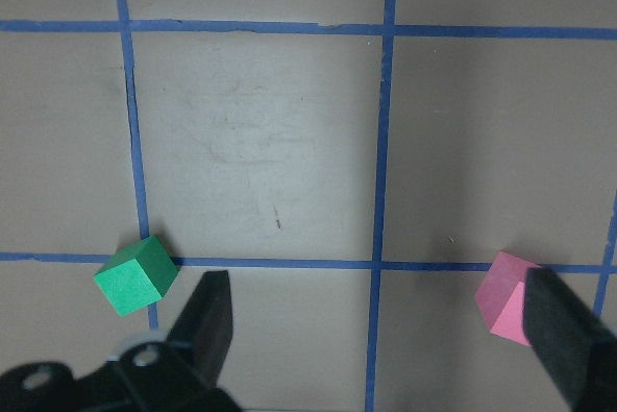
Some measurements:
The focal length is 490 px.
Question: If the pink cube @ [498, 296] stays put and the green cube @ [136, 279] is nudged sideways toward it, is the green cube @ [136, 279] nudged right or left?
Answer: right

Question: If the green cube @ [136, 279] is dragged toward the pink cube @ [498, 296], which side of the green cube @ [136, 279] trails, left or right?
Answer: left

